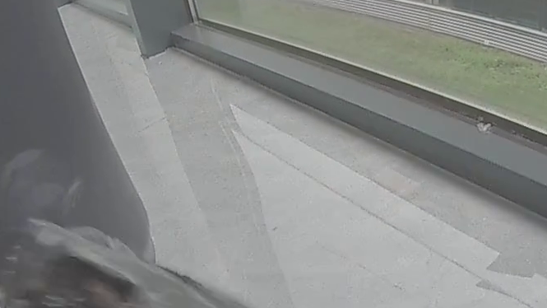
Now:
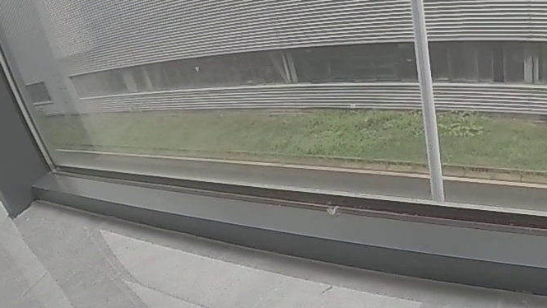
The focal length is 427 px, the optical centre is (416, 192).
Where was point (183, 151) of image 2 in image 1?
[337, 29]
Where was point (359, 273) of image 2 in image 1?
[495, 199]
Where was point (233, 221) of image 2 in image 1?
[374, 111]
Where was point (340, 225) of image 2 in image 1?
[489, 144]
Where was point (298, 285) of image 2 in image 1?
[427, 192]
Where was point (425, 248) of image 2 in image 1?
out of view
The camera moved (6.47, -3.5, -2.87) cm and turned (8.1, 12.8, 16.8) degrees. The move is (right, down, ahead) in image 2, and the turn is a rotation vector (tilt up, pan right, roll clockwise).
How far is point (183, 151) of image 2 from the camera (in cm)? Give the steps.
Match in image 1: (337, 29)
Lens distortion: too large to triangulate
Depth: about 68.5 cm
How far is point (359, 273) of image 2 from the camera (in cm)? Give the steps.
Match in image 1: (495, 199)
Lens distortion: small
Without the rotation = (495, 199) rotated by (-8.1, -12.8, -16.8) degrees = (408, 249)
Disparity in x = 408 - 359 = 49 px
Pixels from centre = 408 - 416 = -8 px
Depth = (focal length * move right - pixels from centre * move ahead) / disparity = (427 * 6.47 - (-8) * (-2.87)) / 49 = (2762.69 - 22.96) / 49 = 2739.73 / 49 = 55.9 cm
